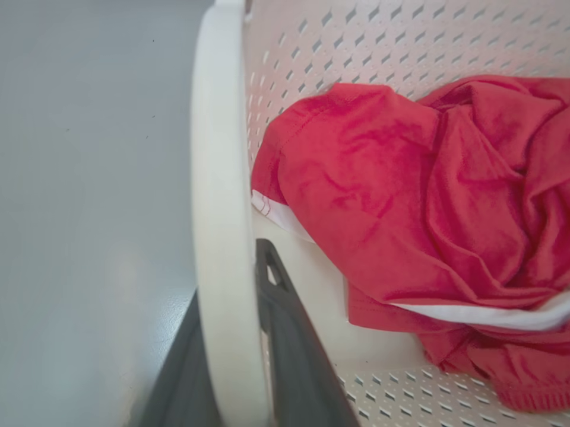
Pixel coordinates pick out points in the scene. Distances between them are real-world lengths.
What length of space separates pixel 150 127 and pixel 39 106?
0.16 meters

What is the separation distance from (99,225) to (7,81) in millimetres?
250

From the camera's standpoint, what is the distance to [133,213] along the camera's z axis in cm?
37.8

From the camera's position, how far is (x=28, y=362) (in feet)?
1.04

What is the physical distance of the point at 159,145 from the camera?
1.317 ft

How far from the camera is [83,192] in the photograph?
0.37 m

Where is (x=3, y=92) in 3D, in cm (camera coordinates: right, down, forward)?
(-39.4, -17.2, 36.3)

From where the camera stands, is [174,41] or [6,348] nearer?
[6,348]

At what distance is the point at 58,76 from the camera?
38.5cm

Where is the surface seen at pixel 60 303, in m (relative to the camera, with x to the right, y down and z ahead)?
(-0.288, 0.116, 0.338)

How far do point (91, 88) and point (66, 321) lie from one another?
324 mm

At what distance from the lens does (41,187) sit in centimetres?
35.7

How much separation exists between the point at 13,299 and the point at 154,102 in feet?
1.06

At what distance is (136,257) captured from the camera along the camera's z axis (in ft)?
1.21

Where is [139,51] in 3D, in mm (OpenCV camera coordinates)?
(-215, -242, 418)

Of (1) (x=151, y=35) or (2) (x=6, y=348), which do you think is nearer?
(2) (x=6, y=348)

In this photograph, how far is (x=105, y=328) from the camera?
0.35 meters

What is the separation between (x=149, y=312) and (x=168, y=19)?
0.43 metres

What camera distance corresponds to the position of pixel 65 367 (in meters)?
0.33

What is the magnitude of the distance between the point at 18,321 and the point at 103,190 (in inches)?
7.83
